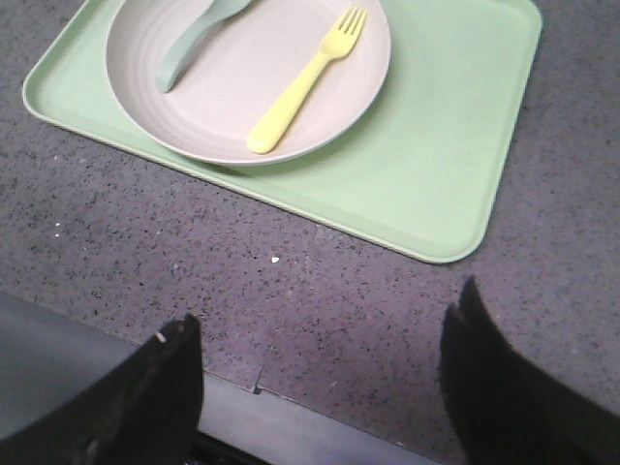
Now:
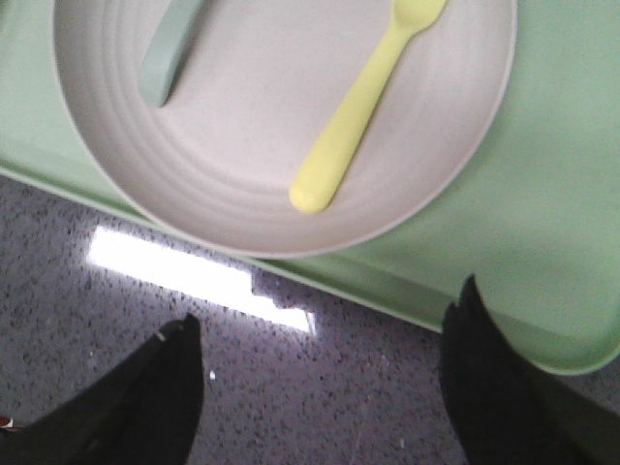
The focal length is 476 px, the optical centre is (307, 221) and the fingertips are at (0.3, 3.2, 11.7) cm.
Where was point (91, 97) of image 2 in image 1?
[124, 85]
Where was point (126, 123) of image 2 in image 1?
[142, 98]
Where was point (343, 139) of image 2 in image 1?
[282, 113]
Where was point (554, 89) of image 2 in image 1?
[425, 97]
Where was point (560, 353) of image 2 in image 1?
[434, 251]
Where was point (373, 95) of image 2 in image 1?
[303, 91]
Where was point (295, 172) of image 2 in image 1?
[251, 131]
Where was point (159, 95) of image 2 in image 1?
[167, 83]
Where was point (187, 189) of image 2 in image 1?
[178, 136]
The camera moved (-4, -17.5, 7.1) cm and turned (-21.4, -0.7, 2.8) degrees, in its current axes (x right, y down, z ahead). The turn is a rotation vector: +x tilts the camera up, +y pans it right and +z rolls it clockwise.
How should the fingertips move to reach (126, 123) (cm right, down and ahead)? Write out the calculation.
Same point in image 1: (142, 98)
Lens distortion: small
Corrected for the turn = (142, 98) rotated by (21.4, 0.7, -2.8) degrees = (106, -111)
Disparity in y = -111 − 123 = -234 px
Pixels from centre = -111 − 221 = -332 px
Depth = (focal length × move down − pixels from centre × move ahead) ÷ disparity = (476 × (-17.5) − (-332) × 7.1) ÷ (-234) = (-8330 − (-2357.2)) ÷ (-234) = -5972.8 ÷ (-234) = 25.5 cm
Right of the camera = (x − centre x) × depth ÷ focal length = (126 − 307) × 25.5 ÷ 476 = -9.7 cm
Down from the camera = (y − centre y) × depth ÷ focal length = (123 − 221) × 25.5 ÷ 476 = -5.2 cm
From the fingertips = (right, down, depth) − fingertips = (-9.7, -5.2, 25.5) − (0.3, 3.2, 11.7) = (-10.0, -8.4, 13.8) cm
Would the fingertips close on that exact spot? no
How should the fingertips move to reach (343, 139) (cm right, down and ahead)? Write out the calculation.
Same point in image 1: (282, 113)
Lens distortion: small
Corrected for the turn = (282, 113) rotated by (21.4, 0.7, -2.8) degrees = (273, -100)
Disparity in y = -100 − 139 = -239 px
Pixels from centre = -100 − 221 = -321 px
Depth = (focal length × move down − pixels from centre × move ahead) ÷ disparity = (476 × (-17.5) − (-321) × 7.1) ÷ (-239) = (-8330 − (-2279.1)) ÷ (-239) = -6050.9 ÷ (-239) = 25.3 cm
Right of the camera = (x − centre x) × depth ÷ focal length = (343 − 307) × 25.3 ÷ 476 = 1.9 cm
Down from the camera = (y − centre y) × depth ÷ focal length = (139 − 221) × 25.3 ÷ 476 = -4.4 cm
From the fingertips = (right, down, depth) − fingertips = (1.9, -4.4, 25.3) − (0.3, 3.2, 11.7) = (1.6, -7.6, 13.6) cm
Would the fingertips close on that exact spot? no
